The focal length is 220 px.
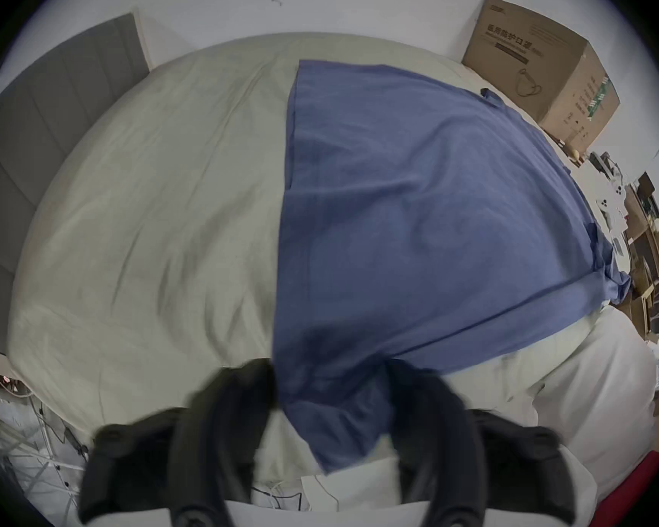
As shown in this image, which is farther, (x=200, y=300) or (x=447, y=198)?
(x=447, y=198)

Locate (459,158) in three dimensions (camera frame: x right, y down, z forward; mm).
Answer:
(145, -118, 195)

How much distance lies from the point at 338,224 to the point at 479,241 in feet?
0.38

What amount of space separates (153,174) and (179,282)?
0.443 ft

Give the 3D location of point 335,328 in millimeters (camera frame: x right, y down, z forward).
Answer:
(3, 35, 112)

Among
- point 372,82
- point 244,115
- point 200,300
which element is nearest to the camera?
point 200,300

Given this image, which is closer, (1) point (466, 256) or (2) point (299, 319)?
(2) point (299, 319)

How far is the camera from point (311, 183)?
156 millimetres

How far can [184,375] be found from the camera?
0.313 feet

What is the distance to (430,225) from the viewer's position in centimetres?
14.8

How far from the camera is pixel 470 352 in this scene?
117 millimetres

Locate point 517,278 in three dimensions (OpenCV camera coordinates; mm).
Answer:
(162, 11, 140)

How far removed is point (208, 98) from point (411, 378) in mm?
398

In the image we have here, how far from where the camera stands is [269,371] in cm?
10.5

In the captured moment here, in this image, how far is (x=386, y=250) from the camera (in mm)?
136

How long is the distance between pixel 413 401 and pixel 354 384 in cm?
3.8

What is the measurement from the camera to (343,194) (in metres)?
0.15

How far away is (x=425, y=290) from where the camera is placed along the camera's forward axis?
0.422 ft

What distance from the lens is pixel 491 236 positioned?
15.2 cm

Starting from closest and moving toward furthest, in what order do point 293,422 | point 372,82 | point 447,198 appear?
point 293,422
point 447,198
point 372,82

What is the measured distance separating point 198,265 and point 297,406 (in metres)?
0.10
